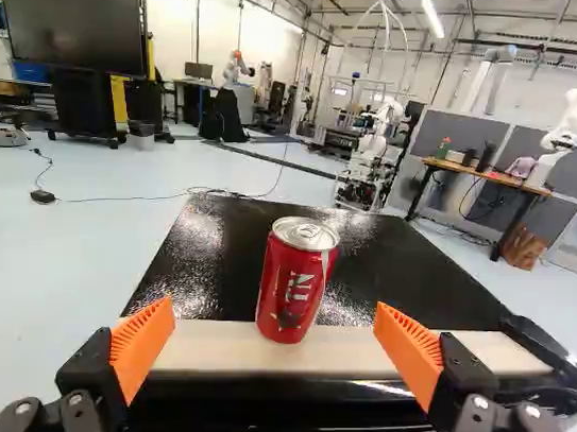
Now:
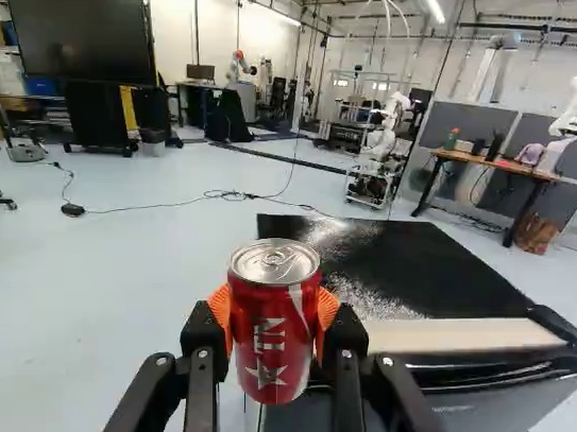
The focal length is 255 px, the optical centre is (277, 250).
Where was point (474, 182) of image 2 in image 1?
[464, 193]
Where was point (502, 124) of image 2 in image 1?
[494, 136]
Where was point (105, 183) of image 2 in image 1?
[85, 172]
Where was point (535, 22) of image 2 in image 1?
[531, 42]
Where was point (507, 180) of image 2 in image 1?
[497, 193]
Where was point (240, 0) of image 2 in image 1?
[242, 1]
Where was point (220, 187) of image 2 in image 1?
[206, 184]
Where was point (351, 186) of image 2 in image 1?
[340, 190]
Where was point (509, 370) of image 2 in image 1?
hidden
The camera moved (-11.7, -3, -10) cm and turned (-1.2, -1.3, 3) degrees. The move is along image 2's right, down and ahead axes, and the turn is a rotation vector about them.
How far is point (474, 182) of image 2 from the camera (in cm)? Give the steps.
In image 1: (464, 193)
Lens distortion: small
With the camera's turn undone = (464, 193) rotated by (1.2, 1.3, -3) degrees = (471, 176)
Disparity in y = 176 - 182 = -6 px, too small to triangulate
Estimated depth ≈ 293.0 cm
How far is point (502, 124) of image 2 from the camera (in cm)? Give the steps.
In image 1: (494, 136)
Lens distortion: small
With the camera's turn undone = (494, 136) rotated by (1.2, 1.3, -3) degrees = (500, 115)
Disparity in y = 115 - 124 = -9 px, too small to triangulate
Estimated depth ≈ 256.2 cm
